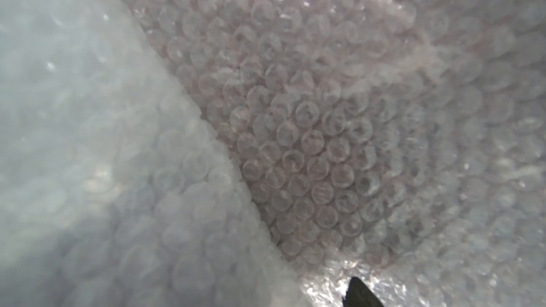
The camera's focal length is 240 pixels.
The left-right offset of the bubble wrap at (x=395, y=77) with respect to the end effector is 4.7 centimeters right.
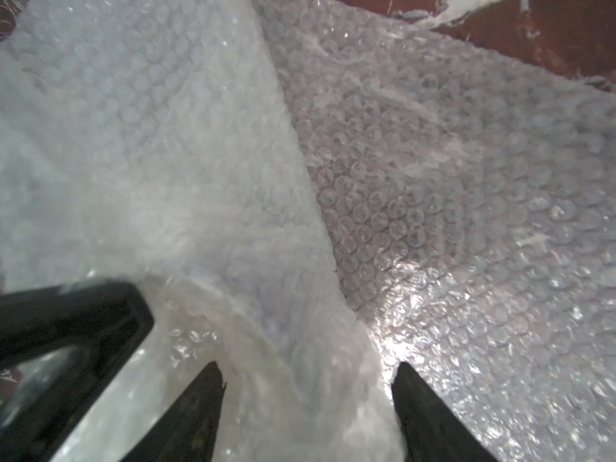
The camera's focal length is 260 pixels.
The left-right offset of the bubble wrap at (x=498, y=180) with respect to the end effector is 9.4 centimeters right.
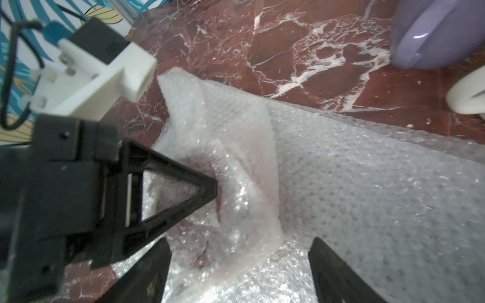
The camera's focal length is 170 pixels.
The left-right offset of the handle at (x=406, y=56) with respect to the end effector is 14.8 centimeters right.
